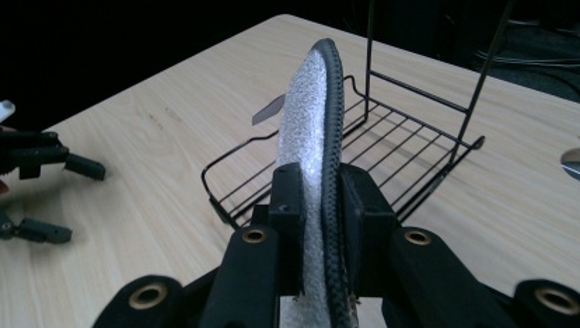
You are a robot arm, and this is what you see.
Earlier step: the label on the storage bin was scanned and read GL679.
Q: Roughly how far is the point at (304,117) from point (314,286) in the actual scene? Answer in a sentence.
A: The distance is about 0.071 meters.
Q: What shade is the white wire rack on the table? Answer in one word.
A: Black
Q: what is distance of the point at (304,117) to the camera
Answer in a sentence.
A: I'd say 0.130 meters.
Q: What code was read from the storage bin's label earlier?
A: The storage bin's label read GL679.
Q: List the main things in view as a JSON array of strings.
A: ["gripper", "grey fabric item with dark edging", "wire rack", "table", "another robot gripper"]
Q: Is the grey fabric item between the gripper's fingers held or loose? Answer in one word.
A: Held
